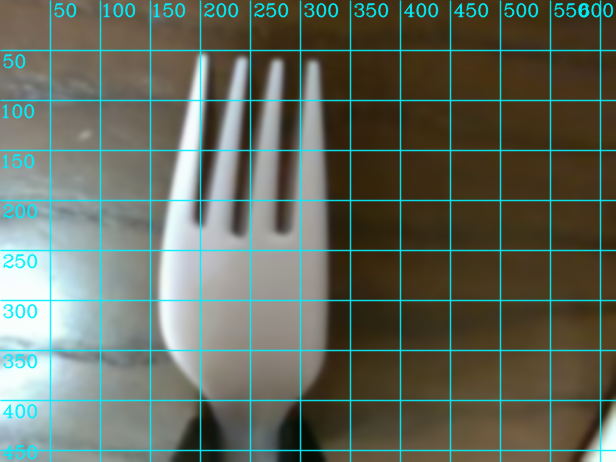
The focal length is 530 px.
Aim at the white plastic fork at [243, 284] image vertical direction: Up.
